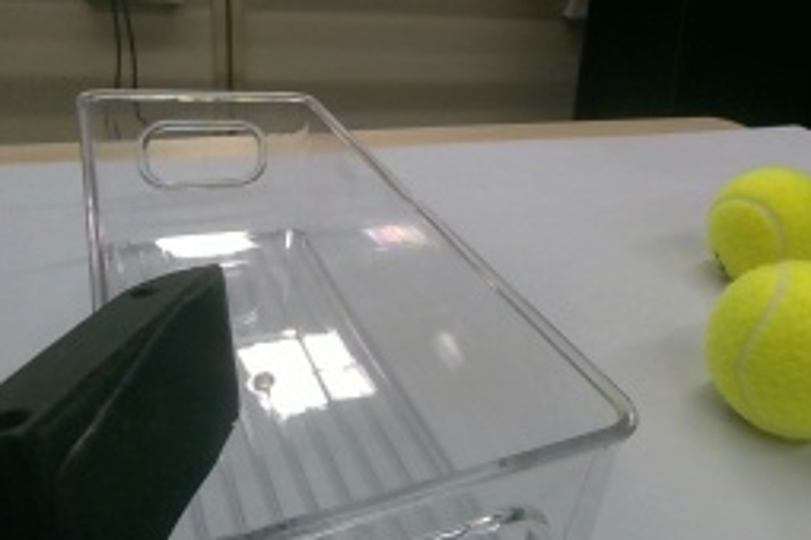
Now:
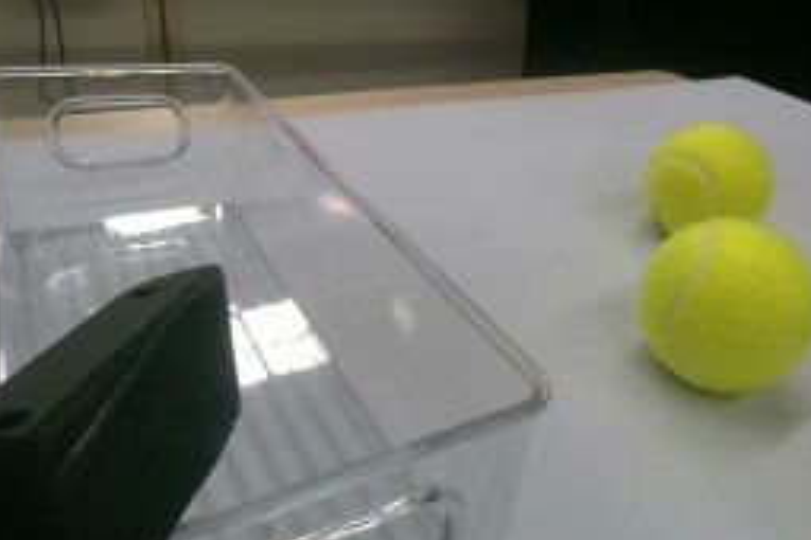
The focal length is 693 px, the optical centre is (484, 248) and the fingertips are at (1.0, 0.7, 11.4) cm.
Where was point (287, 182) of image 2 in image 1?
[361, 209]
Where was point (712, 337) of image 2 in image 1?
[783, 379]
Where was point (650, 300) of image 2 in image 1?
[718, 339]
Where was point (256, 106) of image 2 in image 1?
[335, 134]
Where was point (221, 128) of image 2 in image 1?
[298, 155]
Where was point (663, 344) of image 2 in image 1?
[731, 385]
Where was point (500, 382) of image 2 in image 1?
[585, 407]
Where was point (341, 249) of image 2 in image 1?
[413, 276]
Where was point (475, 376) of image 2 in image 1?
[557, 401]
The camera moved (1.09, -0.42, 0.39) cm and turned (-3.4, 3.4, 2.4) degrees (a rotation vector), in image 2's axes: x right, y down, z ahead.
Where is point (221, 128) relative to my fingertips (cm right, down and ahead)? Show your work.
Same point in image 1: (298, 155)
Lens distortion: small
With the camera's turn undone = (298, 155) rotated by (3.4, -3.4, -2.4) degrees = (246, 120)
Disparity in x = 246 − 221 = 25 px
Pixels from centre = 246 − 484 = -238 px
Depth = (focal length × move right − pixels from centre × move ahead) / disparity = (693 × 1.09 − (-238) × 0.39) / 25 = (755.37 − (-92.82)) / 25 = 848.19 / 25 = 33.9 cm
Right of the camera = (x − centre x) × depth / focal length = (221 − 484) × 33.9 / 693 = -12.9 cm
Down from the camera = (y − centre y) × depth / focal length = (128 − 248) × 33.9 / 693 = -5.9 cm
Offset = (right, down, depth) − fingertips = (-12.9, -5.9, 33.9) − (1.0, 0.7, 11.4) = (-13.9, -6.6, 22.5) cm
Between the fingers? no
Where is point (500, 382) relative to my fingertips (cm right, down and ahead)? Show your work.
Same point in image 1: (585, 407)
Lens distortion: small
With the camera's turn undone = (585, 407) rotated by (3.4, -3.4, -2.4) degrees = (548, 360)
Disparity in x = 548 − 500 = 48 px
Pixels from centre = 548 − 484 = 64 px
Depth = (focal length × move right − pixels from centre × move ahead) / disparity = (693 × 1.09 − 64 × 0.39) / 48 = (755.37 − 24.96) / 48 = 730.41 / 48 = 15.2 cm
Right of the camera = (x − centre x) × depth / focal length = (500 − 484) × 15.2 / 693 = 0.4 cm
Down from the camera = (y − centre y) × depth / focal length = (382 − 248) × 15.2 / 693 = 2.9 cm
Offset = (right, down, depth) − fingertips = (0.4, 2.9, 15.2) − (1.0, 0.7, 11.4) = (-0.6, 2.2, 3.8) cm
Between the fingers? no
